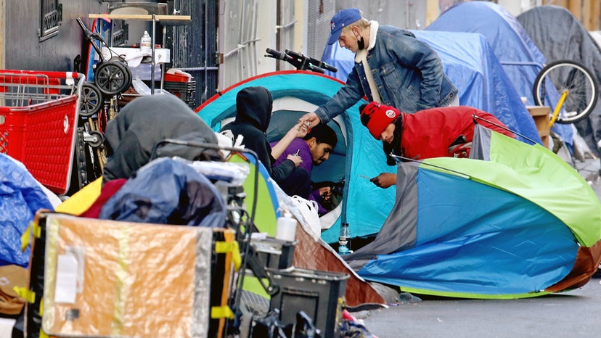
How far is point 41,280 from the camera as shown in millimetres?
10584

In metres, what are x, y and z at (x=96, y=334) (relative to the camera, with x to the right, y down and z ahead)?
(-0.81, 0.66, 10.50)

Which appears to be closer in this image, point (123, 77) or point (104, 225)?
point (104, 225)

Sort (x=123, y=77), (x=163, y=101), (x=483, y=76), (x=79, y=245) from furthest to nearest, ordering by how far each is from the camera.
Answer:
(x=483, y=76) > (x=123, y=77) > (x=163, y=101) > (x=79, y=245)

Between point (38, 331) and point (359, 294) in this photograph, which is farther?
point (359, 294)

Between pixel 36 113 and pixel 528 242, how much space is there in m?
3.30

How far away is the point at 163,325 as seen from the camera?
10.5m

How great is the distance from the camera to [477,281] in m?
16.5

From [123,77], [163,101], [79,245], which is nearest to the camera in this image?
[79,245]

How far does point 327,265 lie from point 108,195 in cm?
375

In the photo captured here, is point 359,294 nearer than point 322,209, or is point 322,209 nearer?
point 359,294

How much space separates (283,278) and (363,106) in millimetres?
7546

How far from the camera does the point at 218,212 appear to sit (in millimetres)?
11122

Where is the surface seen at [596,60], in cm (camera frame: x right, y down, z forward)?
(411, -151, 3688)

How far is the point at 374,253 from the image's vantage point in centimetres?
1671

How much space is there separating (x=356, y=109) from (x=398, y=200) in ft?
13.1

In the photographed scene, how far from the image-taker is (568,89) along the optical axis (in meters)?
32.9

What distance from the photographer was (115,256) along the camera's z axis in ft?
34.3

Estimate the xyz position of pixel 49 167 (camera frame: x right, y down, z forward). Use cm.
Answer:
(-149, -1, 1568)

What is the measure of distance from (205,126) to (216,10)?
45.8 ft

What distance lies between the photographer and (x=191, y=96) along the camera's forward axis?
22.0 meters

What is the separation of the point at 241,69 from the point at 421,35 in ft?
8.22

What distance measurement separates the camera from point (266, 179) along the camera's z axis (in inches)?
576
